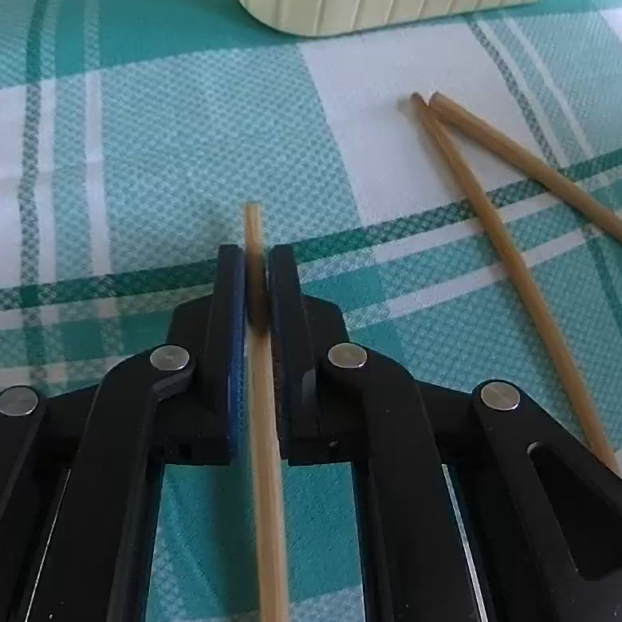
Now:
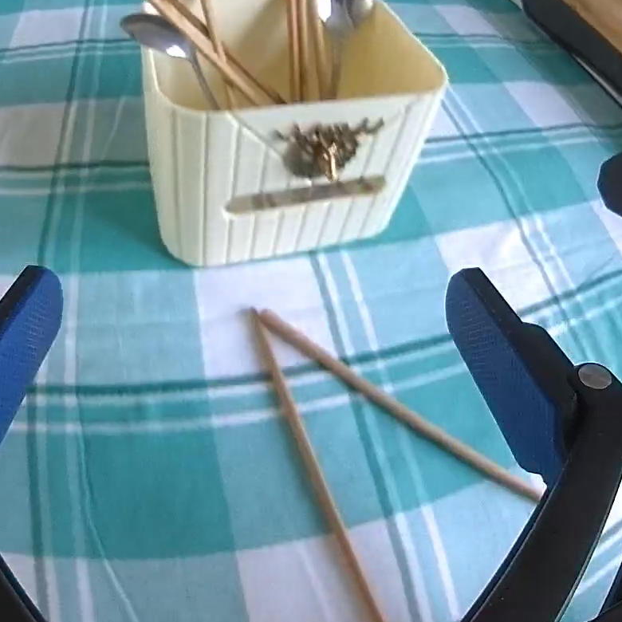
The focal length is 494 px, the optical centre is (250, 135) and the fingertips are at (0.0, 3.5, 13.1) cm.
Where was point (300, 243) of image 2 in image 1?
out of view
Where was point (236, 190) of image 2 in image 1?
out of view
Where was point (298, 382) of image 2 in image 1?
[513, 217]
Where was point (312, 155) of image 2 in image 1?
out of view
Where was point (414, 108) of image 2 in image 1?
out of view
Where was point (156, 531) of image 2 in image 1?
[318, 546]
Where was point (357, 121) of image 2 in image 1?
out of view
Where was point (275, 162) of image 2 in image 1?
out of view
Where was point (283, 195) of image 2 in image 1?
out of view
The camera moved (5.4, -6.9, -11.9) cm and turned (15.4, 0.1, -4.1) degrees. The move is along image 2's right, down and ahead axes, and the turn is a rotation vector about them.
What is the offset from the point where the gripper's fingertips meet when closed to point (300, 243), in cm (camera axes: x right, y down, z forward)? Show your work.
Same point in image 1: out of view, so can't triangulate
Depth by eye ≈ 30.8 cm
Right of the camera ≈ 3.2 cm
Down from the camera ≈ 6.9 cm
Offset = (right, down, depth) − fingertips = (3.2, 6.9, 30.8) − (0.0, 3.5, 13.1) = (3.2, 3.4, 17.7) cm
Between the fingers? no
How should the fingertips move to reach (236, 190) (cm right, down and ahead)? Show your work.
Same point in image 1: out of view, so can't triangulate
Depth by eye ≈ 25.7 cm
Right of the camera = (x − centre x) × depth ÷ focal length = (236 − 250) × 25.7 ÷ 494 = -0.7 cm
Down from the camera = (y − centre y) × depth ÷ focal length = (190 − 135) × 25.7 ÷ 494 = 2.9 cm
Offset = (right, down, depth) − fingertips = (-0.7, 2.9, 25.7) − (0.0, 3.5, 13.1) = (-0.7, -0.6, 12.6) cm
Between the fingers? no
